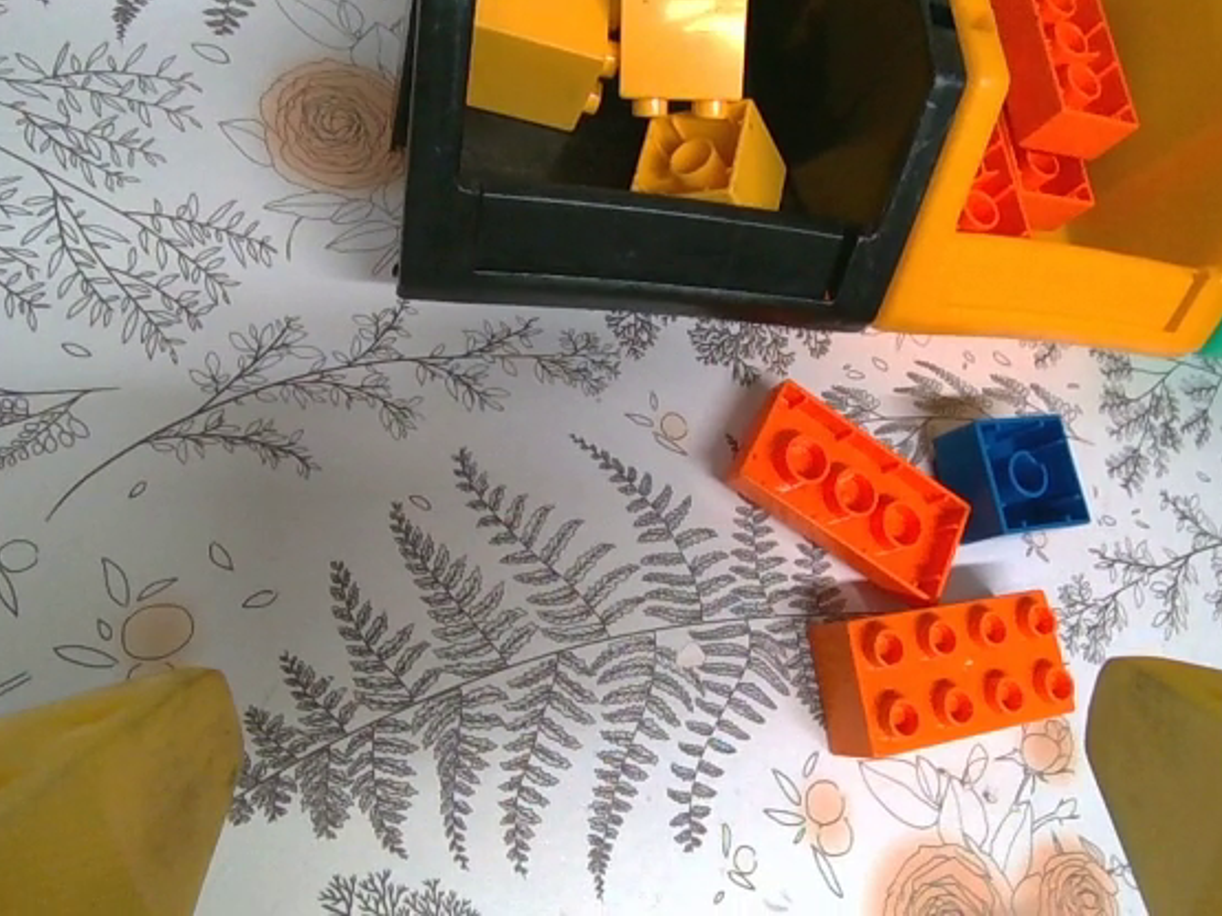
Operator: Compared with the orange bin @ (1146, 271), is the yellow-orange lego @ (542, 51) on the right or the left in the picture?
a: right
b: left
Robot: b
Operator: hey, in this photo is the blue brick @ (1007, 465) on the left or right side of the black container @ (522, 212)?
a: left
b: right
Robot: b
Operator: Considering the gripper fingers open to 0.69 inches, is the blue brick @ (1007, 465) too wide to fit between them?
a: No
b: Yes
Robot: b
